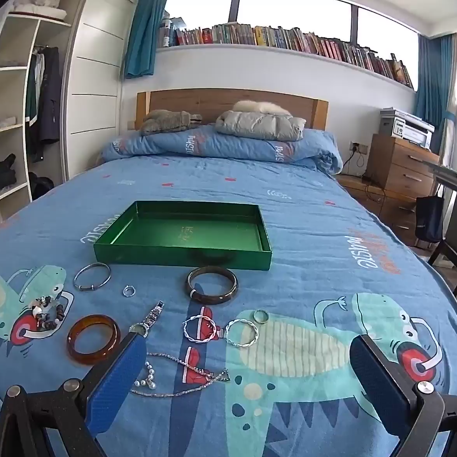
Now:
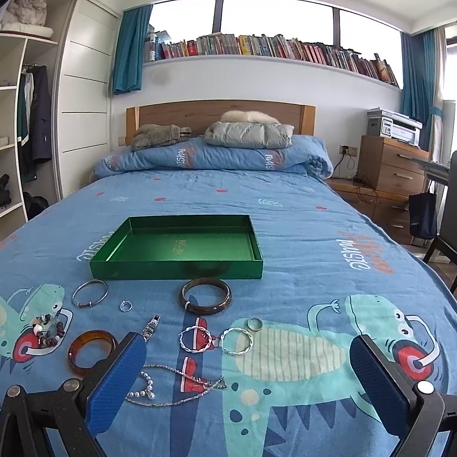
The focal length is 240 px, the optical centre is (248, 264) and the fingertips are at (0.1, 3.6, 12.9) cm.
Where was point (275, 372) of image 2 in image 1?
[280, 366]
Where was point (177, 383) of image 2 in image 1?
[179, 373]
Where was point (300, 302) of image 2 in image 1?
[306, 296]
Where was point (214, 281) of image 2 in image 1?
[220, 270]
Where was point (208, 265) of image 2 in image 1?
[215, 253]
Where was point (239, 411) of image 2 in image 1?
[241, 405]
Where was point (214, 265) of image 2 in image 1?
[221, 253]
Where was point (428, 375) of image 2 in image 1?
[430, 379]
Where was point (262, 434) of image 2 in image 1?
[264, 430]
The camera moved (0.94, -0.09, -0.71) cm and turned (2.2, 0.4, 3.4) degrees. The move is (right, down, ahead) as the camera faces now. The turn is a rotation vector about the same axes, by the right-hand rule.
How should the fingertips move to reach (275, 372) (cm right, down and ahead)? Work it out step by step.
In image 1: (280, 366)
Lens distortion: small
Without the rotation = (280, 366) rotated by (-2.2, -0.4, -3.4) degrees = (285, 375)
Shift in x = 285 - 275 = 10 px
Pixels from centre = 285 - 248 = 37 px
Depth = (focal length × move right - pixels from centre × move ahead) / shift = (240 × 0.94 - 37 × (-0.71)) / 10 = (225.6 - (-26.27)) / 10 = 251.87 / 10 = 25.2 cm
Right of the camera ≈ 3.1 cm
Down from the camera ≈ 12.2 cm
From the fingertips = (right, down, depth) - fingertips = (3.1, 12.2, 25.2) - (0.1, 3.6, 12.9) = (3.0, 8.6, 12.3) cm
Would closing now pinch that exact spot? no
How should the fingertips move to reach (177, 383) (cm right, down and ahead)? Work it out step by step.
In image 1: (179, 373)
Lens distortion: too large to triangulate
Depth by eye ≈ 22.8 cm
Right of the camera ≈ -7.6 cm
Down from the camera ≈ 12.8 cm
From the fingertips = (right, down, depth) - fingertips = (-7.6, 12.8, 22.8) - (0.1, 3.6, 12.9) = (-7.7, 9.2, 9.9) cm
Would closing now pinch that exact spot? no
